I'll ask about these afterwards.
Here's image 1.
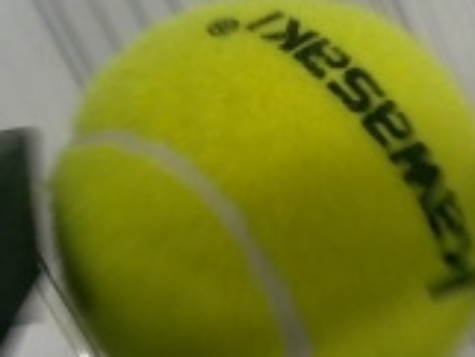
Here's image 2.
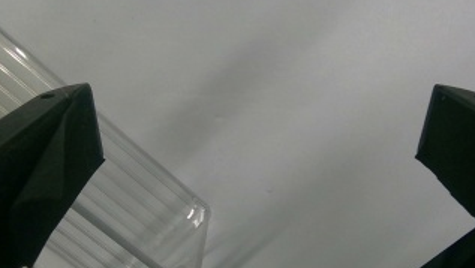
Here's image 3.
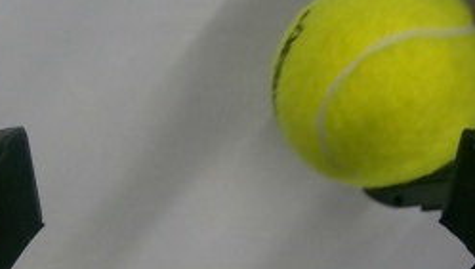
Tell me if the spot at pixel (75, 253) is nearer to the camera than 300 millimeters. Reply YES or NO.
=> YES
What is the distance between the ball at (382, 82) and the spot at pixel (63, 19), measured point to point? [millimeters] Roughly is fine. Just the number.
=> 143
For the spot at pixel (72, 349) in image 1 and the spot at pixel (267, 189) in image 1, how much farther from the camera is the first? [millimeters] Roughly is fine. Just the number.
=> 134
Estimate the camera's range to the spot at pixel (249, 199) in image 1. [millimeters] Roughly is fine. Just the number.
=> 77
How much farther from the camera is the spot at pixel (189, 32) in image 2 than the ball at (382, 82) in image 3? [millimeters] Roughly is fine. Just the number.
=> 67
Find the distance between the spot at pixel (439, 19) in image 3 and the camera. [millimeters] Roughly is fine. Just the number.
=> 113
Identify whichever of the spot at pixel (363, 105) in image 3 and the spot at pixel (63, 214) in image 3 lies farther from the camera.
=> spot at pixel (63, 214) in image 3
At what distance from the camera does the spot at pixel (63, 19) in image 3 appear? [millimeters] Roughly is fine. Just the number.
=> 185
